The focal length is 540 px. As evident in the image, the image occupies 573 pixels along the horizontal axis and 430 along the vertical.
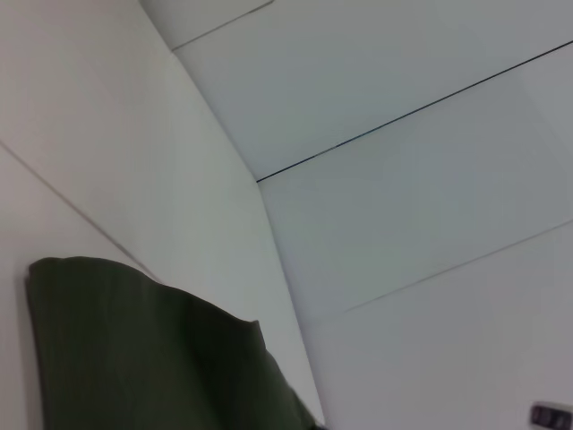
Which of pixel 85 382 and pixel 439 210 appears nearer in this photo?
pixel 85 382

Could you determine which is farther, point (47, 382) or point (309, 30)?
point (309, 30)

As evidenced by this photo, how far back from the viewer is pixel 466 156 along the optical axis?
109.6 cm

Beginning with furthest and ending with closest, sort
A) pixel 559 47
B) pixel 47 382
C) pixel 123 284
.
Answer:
1. pixel 559 47
2. pixel 123 284
3. pixel 47 382

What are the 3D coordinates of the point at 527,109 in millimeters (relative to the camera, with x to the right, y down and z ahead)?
(491, -217, 1094)

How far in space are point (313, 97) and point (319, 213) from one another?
0.800 ft

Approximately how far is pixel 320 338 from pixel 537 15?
29.98 inches

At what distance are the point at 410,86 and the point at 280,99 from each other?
27.8 cm

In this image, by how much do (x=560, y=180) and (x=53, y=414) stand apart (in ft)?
3.15

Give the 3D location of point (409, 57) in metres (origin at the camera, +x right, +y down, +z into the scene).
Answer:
(0.258, -0.321, 1.093)

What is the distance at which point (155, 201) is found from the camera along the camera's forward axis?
1.886 feet

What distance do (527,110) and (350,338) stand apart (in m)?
0.57

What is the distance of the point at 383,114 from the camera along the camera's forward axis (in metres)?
1.19

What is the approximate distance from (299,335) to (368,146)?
0.45 meters

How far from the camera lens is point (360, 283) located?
3.443 feet

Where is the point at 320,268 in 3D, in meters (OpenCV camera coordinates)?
(0.082, 0.100, 1.099)

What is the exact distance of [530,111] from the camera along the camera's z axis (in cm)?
109.0

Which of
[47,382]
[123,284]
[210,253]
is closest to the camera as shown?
[47,382]

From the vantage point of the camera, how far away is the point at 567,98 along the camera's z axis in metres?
1.07

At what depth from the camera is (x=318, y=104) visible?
1135 mm

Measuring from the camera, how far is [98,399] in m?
0.32

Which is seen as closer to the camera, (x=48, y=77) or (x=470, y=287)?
(x=48, y=77)

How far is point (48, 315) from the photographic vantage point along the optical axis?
317 millimetres
